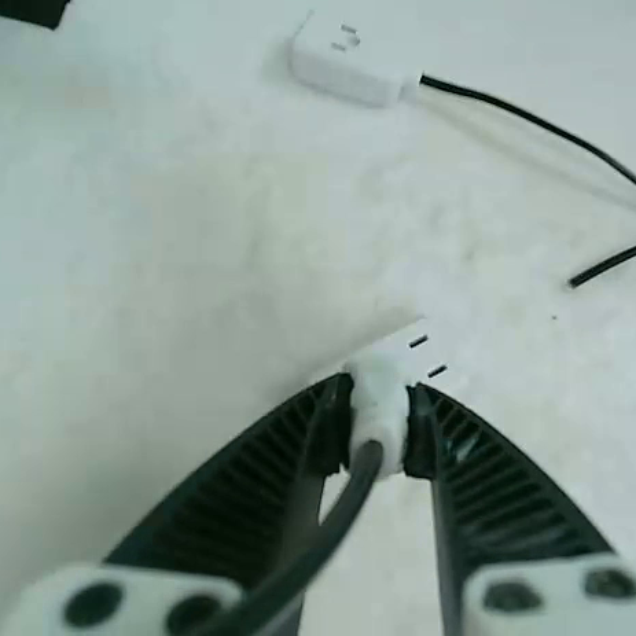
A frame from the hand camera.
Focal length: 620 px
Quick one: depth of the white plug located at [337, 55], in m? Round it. 0.26 meters
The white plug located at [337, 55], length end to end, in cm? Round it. 6 centimeters
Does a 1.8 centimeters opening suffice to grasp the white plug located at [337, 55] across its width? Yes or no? no
